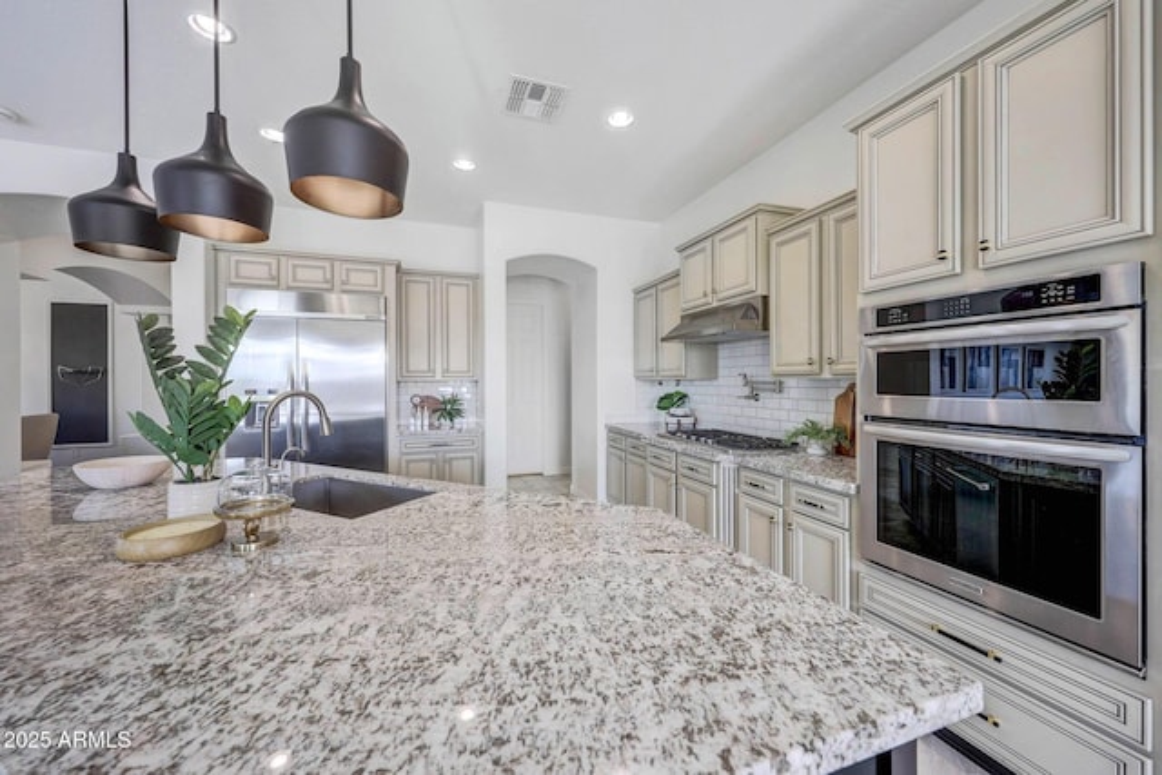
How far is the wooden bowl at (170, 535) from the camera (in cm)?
111.7
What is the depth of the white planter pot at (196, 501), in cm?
133.9
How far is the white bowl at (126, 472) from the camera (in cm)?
185.2
